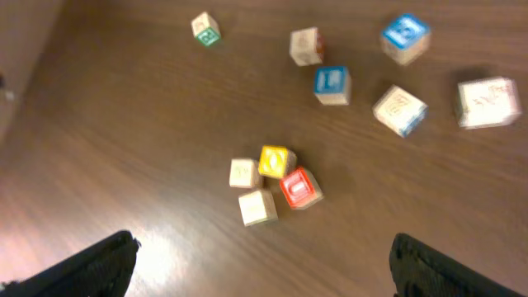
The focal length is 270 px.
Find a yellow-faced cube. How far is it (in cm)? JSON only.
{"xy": [277, 157], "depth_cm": 29.7}
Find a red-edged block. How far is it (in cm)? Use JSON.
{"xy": [301, 190], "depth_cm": 27.6}
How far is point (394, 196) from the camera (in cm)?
26.2
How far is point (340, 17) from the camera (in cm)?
33.6
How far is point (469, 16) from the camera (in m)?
0.269
